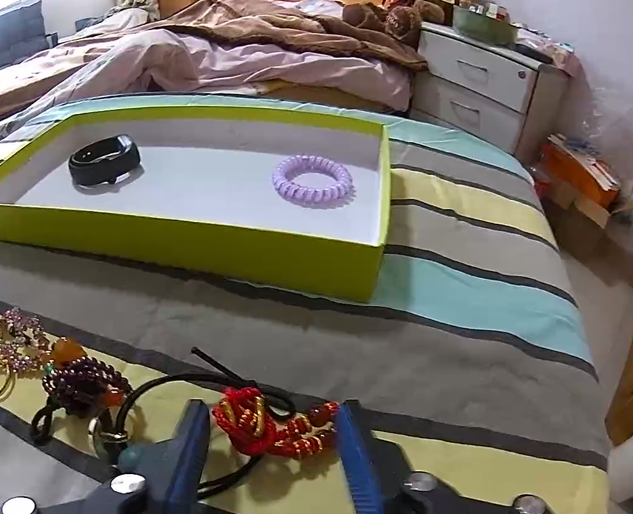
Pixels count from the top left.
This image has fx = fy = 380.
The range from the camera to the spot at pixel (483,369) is 14.8 centimetres.
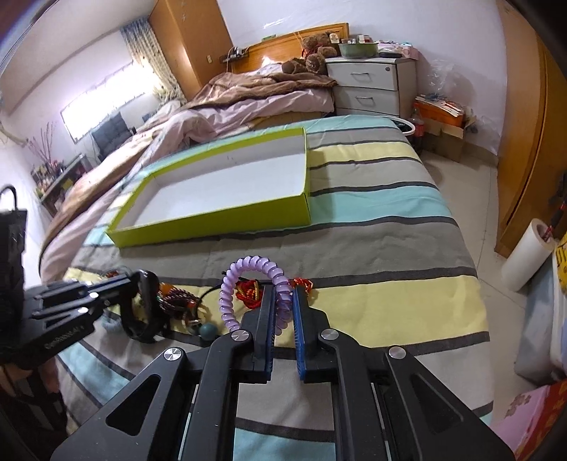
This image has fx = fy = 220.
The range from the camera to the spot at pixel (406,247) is 14.4 centimetres.
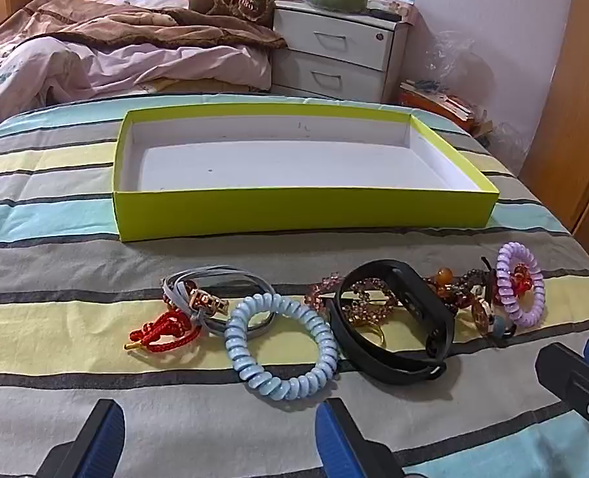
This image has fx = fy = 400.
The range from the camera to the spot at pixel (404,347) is 19.4 centimetres.
